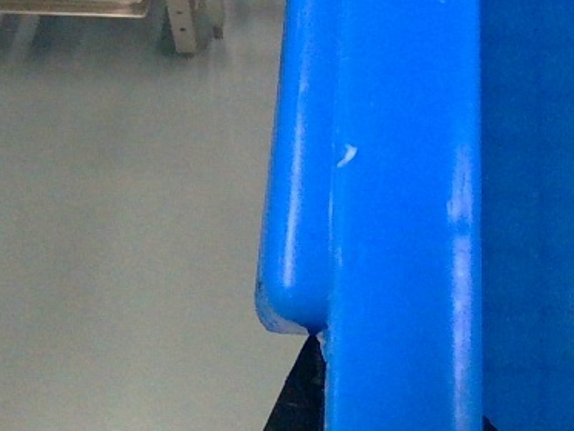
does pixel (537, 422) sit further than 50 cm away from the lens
No.
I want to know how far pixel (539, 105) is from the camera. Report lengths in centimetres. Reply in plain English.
The camera is separated from pixel (539, 105) by 22.9 cm.
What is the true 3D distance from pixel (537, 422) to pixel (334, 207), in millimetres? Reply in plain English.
Going straight from pixel (537, 422) to pixel (334, 207) covers 178 mm.
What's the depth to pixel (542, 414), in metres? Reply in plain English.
The estimated depth of pixel (542, 414) from the camera is 0.208 m.
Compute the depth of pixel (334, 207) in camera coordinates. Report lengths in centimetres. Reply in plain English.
In this image, the depth of pixel (334, 207) is roughly 6.5 cm.
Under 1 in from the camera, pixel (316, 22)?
No.
